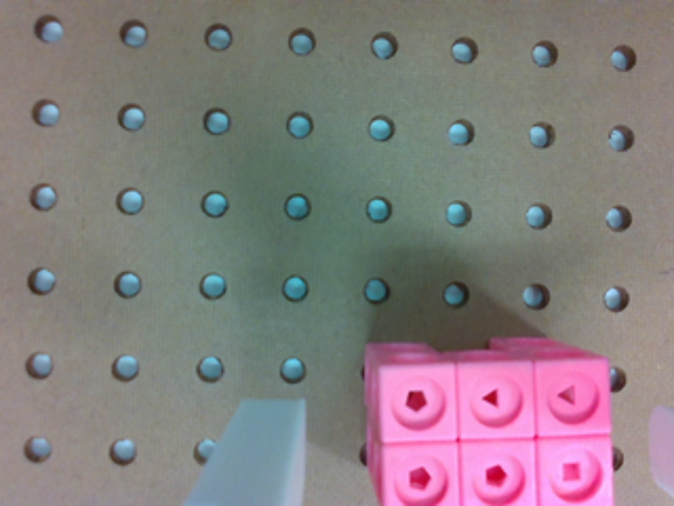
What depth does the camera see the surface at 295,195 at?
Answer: The depth is 20.0 centimeters.
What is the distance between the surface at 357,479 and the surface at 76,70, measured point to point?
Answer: Around 15.1 centimeters.
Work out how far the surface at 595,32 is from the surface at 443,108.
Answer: Estimated: 5.4 centimeters.
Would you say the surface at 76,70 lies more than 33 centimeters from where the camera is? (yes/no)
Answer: no
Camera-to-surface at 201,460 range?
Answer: Roughly 20.1 centimeters from the viewpoint.
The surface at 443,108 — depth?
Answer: It's roughly 20.2 centimeters from the lens.
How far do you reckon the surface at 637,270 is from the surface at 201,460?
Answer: The distance is about 14.9 centimeters.
